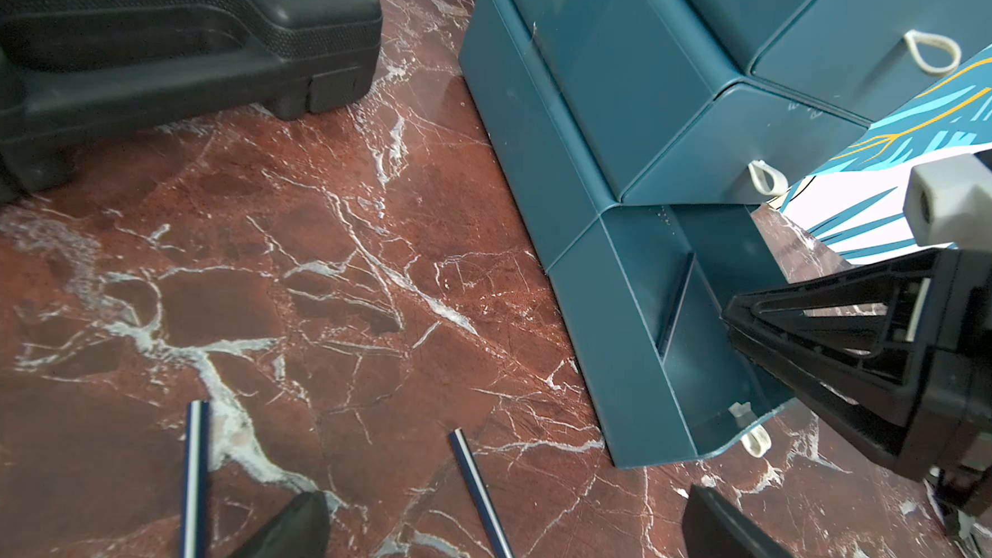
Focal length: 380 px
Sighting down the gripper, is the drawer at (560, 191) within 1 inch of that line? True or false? False
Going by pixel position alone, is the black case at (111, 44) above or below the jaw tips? Above
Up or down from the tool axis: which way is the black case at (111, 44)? Up
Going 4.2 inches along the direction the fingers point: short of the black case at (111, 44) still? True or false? True
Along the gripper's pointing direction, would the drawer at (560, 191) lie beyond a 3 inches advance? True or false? True
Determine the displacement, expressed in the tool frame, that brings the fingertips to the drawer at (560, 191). Right by 1.3 inches / up by 1.3 inches / forward by 6.8 inches
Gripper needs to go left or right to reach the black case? Left
